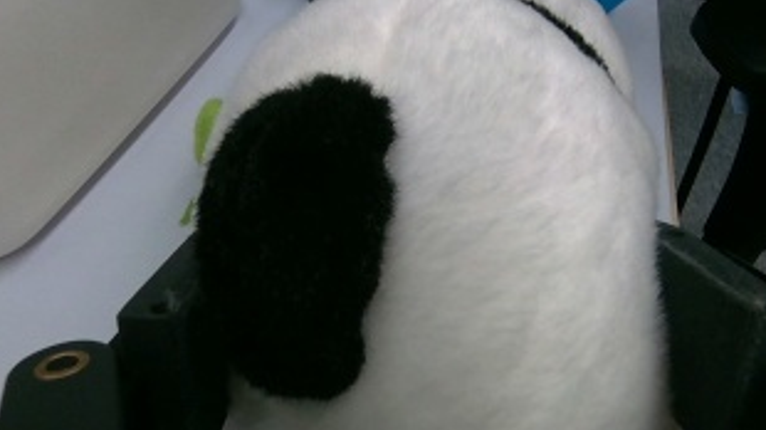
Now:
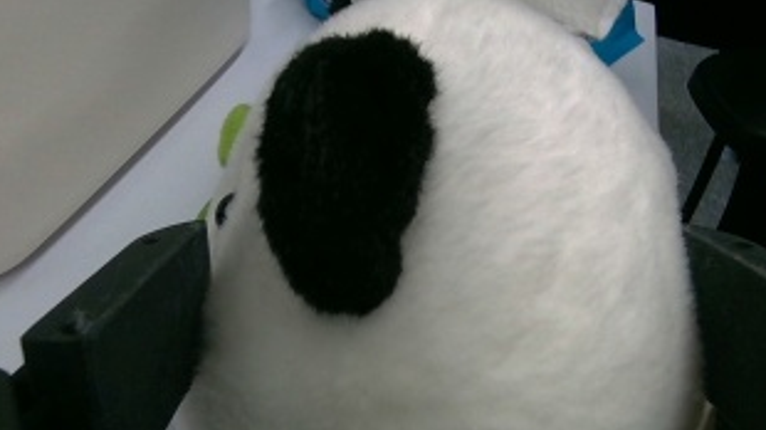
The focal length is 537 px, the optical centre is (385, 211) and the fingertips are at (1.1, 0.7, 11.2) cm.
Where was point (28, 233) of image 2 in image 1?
[30, 214]
